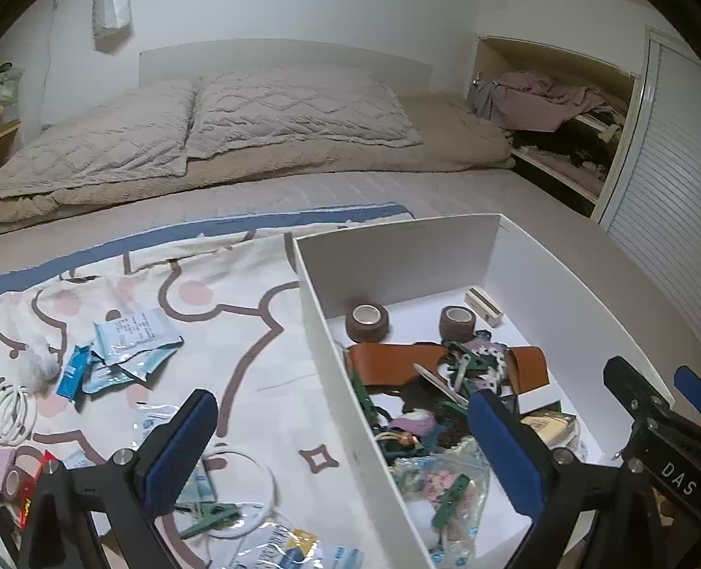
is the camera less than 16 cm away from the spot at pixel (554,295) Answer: no
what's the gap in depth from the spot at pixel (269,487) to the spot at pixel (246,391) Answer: 7 cm more distance.
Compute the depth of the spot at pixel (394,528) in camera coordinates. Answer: I'd say 13 cm.
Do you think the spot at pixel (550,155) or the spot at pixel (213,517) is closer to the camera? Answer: That would be the spot at pixel (213,517).
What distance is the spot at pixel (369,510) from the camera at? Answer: Depth: 19 cm.
